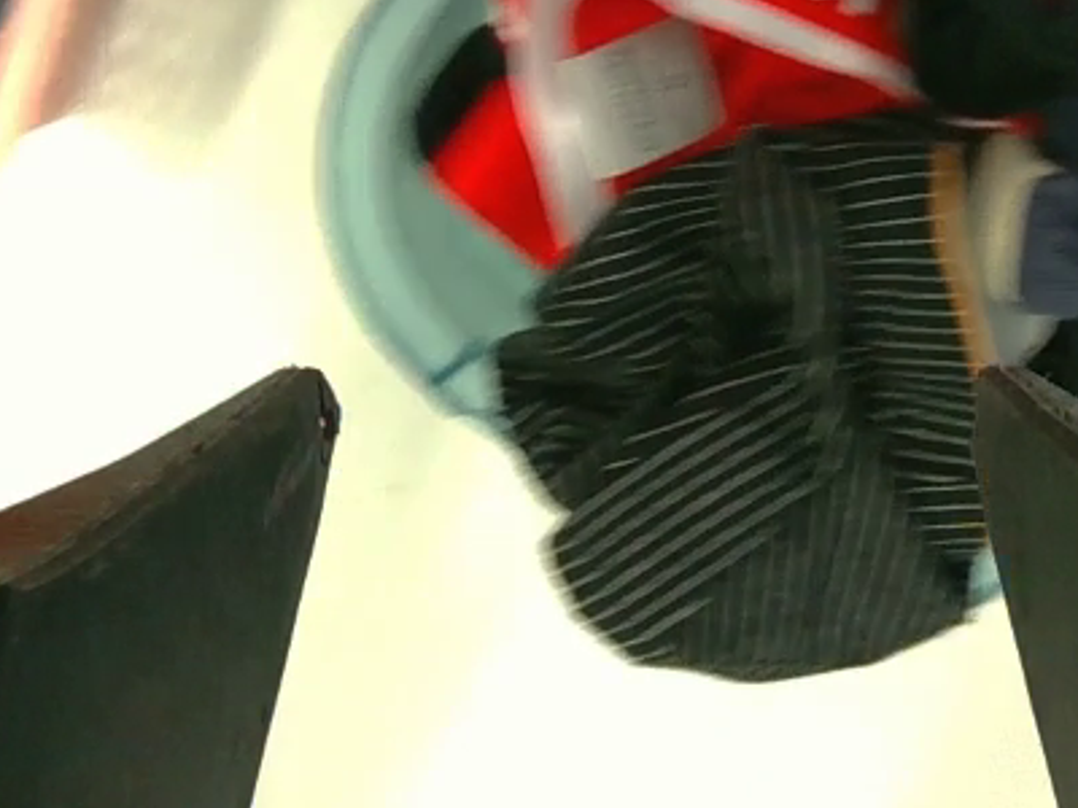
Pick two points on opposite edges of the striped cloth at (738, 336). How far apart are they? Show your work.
Real span ~ 13.7 cm
Edges: (722, 153), (768, 676)
Apparent span = sqrt((768 - 722)**2 + (676 - 153)**2) = 525 px
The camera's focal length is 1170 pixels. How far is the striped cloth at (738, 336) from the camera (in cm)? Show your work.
Depth = focal length * real span / apparent span = 1170 * 13.7 / 525 = 30.5 cm
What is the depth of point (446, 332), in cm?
31.2
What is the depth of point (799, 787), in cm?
44.9
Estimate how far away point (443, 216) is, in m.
0.321
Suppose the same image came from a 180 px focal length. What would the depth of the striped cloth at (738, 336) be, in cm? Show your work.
Depth = focal length * real span / apparent span = 180 * 13.7 / 525 = 4.7 cm
